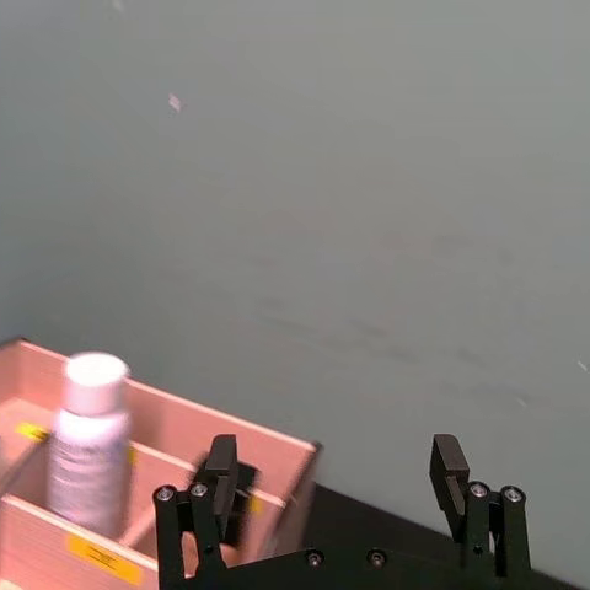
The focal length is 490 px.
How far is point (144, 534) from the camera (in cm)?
29.5
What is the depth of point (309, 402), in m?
0.522
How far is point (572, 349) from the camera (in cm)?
42.7
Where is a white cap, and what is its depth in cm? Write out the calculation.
Pixel: (96, 375)
Edges: (96, 352), (96, 414)
Size in pixels = 414 − 352 = 62 px
Physical size ≈ 3.9 cm
Distance = focal length × physical size / size in pixels = 490 × 3.9 / 62 = 30.8 cm
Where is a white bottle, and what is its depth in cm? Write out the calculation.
Pixel: (90, 436)
Edges: (50, 442), (127, 446)
Size in pixels = √((127 − 50)² + (446 − 442)²) = 77 px
Physical size ≈ 4.4 cm
Distance = focal length × physical size / size in pixels = 490 × 4.4 / 77 = 28.0 cm
